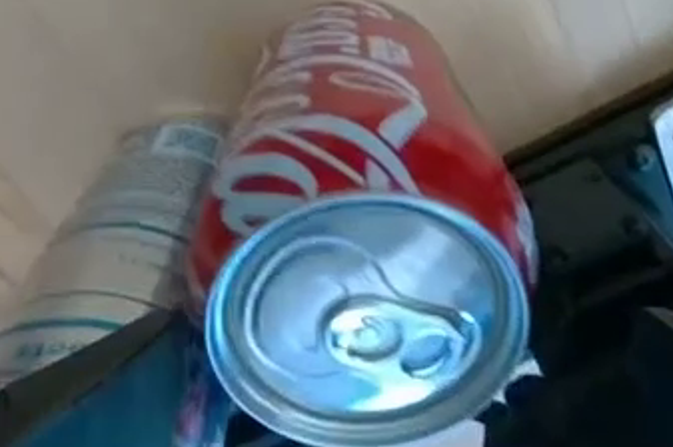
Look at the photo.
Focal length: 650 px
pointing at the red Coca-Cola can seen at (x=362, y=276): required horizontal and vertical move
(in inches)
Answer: 0.4 inches left; 0.5 inches up
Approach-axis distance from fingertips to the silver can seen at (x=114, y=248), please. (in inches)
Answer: 1.6 inches
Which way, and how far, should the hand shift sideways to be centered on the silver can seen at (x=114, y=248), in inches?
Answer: 2.6 inches left
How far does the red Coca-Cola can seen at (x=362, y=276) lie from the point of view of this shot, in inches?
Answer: 4.1 inches
